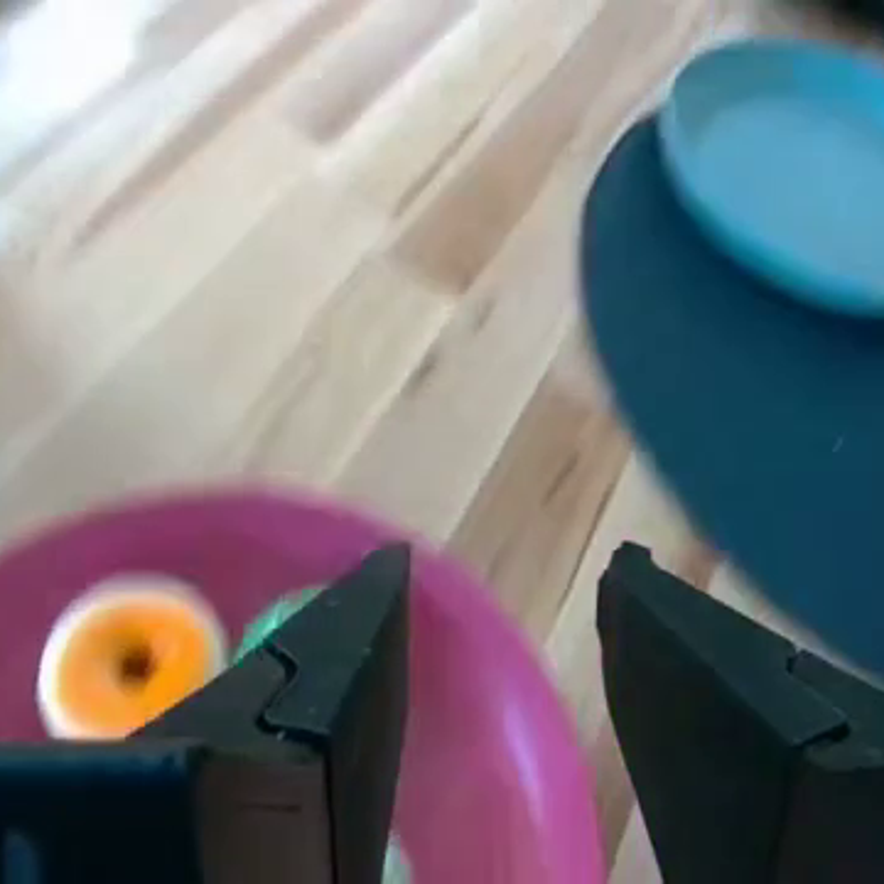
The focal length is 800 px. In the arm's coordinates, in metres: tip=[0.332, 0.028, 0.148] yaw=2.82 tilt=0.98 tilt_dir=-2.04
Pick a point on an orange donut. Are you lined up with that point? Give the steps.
Orange donut: pixel (136, 642)
Where the gripper would land if lowered straight down: (377, 806)
Gap right in the image ≈ -0.073 m
Gap up in the image ≈ 0.038 m
Image right, in the arm's axes = (cos(yaw), sin(yaw)) = (cos(2.82), sin(2.82)) = (-0.949, 0.316)
Image up, in the arm's axes = (-sin(yaw), cos(yaw)) = (-0.316, -0.949)
Move = gap right × image right + gap up × image up = -0.073 × (-0.949, 0.316) + 0.038 × (-0.316, -0.949) = (0.057, -0.059) m
Target = tip + move = (0.332, 0.028) + (0.057, -0.059) = (0.389, -0.031) m
Distance to move = √(0.057² + (-0.059)²) = 0.082 m
Lined up (within 0.02 m)? 0.082 ≥ 0.02, so no
